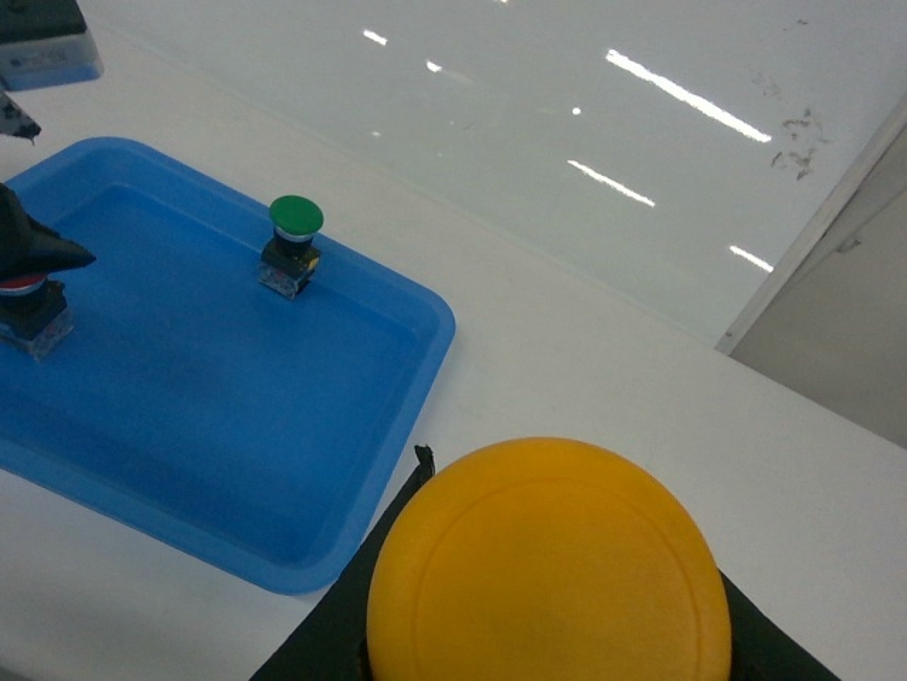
Is the claim 'the green button located at 298,216 is nearer the camera than the yellow cap located at 546,561' true? -> no
From the camera's viewpoint, should the green button located at 298,216 be moved right or left to close the sideways gap to the yellow cap located at 546,561? -> right
If the wrist camera rolled 180 degrees about its lens axis, on which side of the green button located at 298,216 would the yellow cap located at 546,561 appear, right or left? -> left
Tearing strips off a print of this image starting at its top, which of the yellow cap located at 546,561 or the green button located at 298,216 is torn away first? -> the green button
